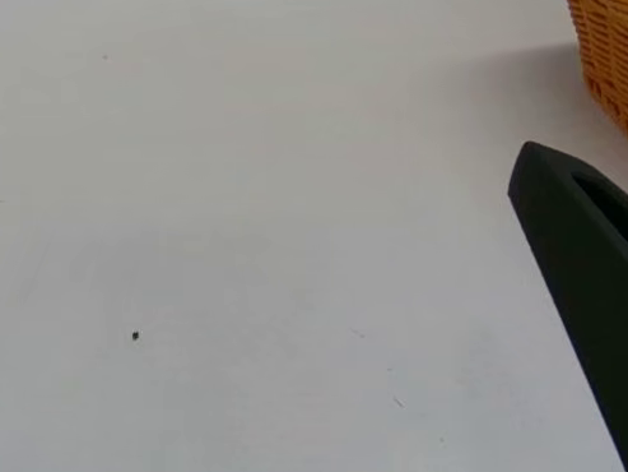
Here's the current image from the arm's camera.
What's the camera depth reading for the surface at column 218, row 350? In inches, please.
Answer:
It's roughly 14.1in from the lens.
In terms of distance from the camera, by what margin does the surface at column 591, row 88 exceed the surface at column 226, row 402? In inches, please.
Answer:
Approximately 5.8in.
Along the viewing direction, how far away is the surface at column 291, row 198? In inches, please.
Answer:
It's about 16.9in away.
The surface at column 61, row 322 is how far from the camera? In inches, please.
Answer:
That's 14.4in.
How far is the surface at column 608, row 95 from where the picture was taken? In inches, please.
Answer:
18.3in from the camera.
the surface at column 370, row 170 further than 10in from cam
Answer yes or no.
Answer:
yes
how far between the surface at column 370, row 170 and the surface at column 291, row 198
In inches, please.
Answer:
Roughly 1.8in in a straight line.
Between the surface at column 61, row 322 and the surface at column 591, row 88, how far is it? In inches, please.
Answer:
Estimated: 12.4in.
